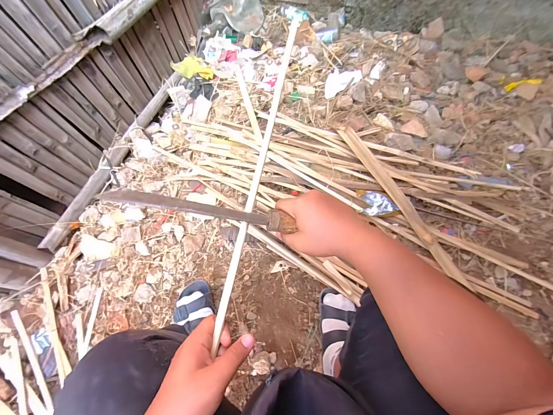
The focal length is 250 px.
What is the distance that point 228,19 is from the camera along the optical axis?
3.838 ft

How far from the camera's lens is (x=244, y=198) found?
86.7cm

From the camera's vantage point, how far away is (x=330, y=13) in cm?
122.0

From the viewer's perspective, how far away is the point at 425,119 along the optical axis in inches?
37.44

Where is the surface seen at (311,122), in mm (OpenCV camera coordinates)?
(132, -325, 970)

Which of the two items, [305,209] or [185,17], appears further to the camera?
[185,17]

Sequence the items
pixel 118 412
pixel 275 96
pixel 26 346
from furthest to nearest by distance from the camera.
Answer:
pixel 26 346
pixel 275 96
pixel 118 412

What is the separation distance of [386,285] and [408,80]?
1052 mm

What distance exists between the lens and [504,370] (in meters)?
0.235

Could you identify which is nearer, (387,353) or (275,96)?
(387,353)

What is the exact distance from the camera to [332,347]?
24.02 inches

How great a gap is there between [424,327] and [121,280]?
81.0 cm

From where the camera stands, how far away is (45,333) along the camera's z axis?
68.9cm

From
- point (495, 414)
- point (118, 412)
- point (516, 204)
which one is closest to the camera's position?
point (495, 414)

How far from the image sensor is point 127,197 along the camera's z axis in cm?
31.7

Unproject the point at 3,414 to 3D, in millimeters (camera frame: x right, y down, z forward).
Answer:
(-660, 501, 612)

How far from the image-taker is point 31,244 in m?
0.750

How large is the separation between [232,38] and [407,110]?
872 millimetres

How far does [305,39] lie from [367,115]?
20.56 inches

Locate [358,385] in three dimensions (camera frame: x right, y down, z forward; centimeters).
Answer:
(11.3, 24.5, 35.0)

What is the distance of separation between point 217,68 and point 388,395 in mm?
1225

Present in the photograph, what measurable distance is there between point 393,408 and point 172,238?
721 mm

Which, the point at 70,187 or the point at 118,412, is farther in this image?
the point at 70,187
